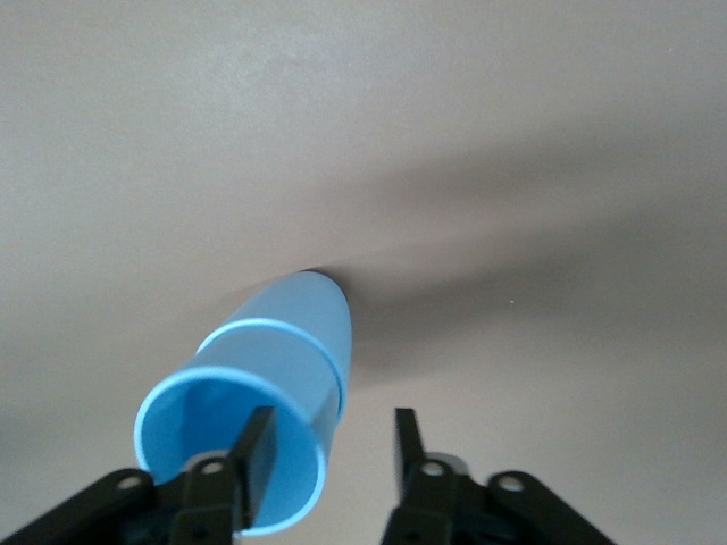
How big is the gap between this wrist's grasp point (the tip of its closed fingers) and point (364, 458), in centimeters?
22.0

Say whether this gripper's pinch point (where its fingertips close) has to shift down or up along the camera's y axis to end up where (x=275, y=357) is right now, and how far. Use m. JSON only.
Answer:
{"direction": "up", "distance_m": 0.027}

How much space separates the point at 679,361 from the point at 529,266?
0.433 ft

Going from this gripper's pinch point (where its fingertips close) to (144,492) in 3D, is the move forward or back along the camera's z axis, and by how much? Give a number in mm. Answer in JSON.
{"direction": "back", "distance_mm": 57}

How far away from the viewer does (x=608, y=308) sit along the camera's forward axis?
29.9 centimetres

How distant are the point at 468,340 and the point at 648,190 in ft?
0.490

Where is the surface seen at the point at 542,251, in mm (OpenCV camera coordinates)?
(116, -15, 290)

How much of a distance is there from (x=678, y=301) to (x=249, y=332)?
28.0 centimetres

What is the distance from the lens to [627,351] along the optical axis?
309 mm

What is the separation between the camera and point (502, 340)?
1.032 ft

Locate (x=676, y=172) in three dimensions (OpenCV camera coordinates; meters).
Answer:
(0.189, -0.062, 0.265)

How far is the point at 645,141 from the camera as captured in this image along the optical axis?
26.1 cm

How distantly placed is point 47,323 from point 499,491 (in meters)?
0.371

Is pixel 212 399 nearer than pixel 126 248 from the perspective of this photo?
Yes

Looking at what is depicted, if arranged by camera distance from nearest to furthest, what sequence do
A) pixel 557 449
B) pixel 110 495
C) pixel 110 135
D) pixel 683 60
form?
1. pixel 110 495
2. pixel 683 60
3. pixel 110 135
4. pixel 557 449

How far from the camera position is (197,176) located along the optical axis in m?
0.292

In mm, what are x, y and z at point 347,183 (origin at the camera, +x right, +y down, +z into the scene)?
(-13, -59, 286)

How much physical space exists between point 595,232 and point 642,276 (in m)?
0.046

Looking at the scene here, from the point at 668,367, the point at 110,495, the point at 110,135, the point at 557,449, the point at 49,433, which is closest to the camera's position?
the point at 110,495

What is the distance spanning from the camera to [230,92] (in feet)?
0.892

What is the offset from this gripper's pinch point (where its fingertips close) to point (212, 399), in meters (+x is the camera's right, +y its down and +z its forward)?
(-0.061, -0.001, 0.042)

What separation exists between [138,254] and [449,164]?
22.8 cm

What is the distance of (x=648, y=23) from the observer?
9.45 inches

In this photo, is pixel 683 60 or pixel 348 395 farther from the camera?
pixel 348 395

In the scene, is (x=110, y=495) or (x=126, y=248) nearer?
(x=110, y=495)

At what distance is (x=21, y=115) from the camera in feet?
0.944

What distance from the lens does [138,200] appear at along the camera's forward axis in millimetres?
302
